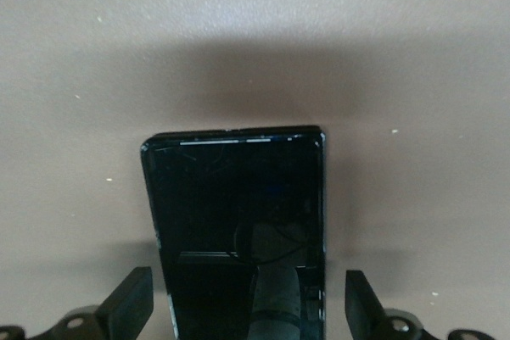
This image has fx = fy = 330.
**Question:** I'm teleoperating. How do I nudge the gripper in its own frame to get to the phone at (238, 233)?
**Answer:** 0.2 inches to the left / 1.3 inches up / 1.1 inches back

